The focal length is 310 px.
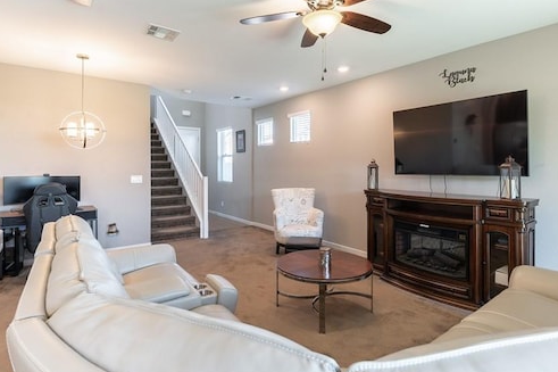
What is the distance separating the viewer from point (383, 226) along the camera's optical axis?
382 cm

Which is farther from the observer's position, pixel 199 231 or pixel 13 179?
pixel 199 231

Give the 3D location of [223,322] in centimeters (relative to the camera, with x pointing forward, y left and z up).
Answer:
(70, 12, -29)

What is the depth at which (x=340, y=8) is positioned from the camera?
7.85ft

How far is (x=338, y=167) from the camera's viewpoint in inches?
200

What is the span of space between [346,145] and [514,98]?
235cm

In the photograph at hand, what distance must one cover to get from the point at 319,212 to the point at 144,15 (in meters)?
3.31

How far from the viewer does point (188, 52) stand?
357 cm

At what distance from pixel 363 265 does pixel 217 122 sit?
672 cm

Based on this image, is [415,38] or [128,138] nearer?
[415,38]

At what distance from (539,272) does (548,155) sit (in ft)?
4.58

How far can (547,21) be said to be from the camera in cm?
270

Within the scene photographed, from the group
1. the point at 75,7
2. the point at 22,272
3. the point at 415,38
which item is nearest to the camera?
the point at 75,7

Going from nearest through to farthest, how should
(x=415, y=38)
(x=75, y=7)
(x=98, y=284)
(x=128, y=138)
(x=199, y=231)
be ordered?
(x=98, y=284) < (x=75, y=7) < (x=415, y=38) < (x=128, y=138) < (x=199, y=231)

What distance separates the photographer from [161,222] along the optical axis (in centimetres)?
600

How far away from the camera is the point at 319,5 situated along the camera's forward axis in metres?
2.11

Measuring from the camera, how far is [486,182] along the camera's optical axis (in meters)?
3.33

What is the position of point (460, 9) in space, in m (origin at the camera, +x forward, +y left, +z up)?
(2.51, -1.54, 1.49)

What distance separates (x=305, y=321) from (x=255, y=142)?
4.82m

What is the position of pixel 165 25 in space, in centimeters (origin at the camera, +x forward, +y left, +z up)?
(288, 105, 150)

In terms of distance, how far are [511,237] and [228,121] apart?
665 cm

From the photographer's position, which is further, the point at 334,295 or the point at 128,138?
the point at 128,138

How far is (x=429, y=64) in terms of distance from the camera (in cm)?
375
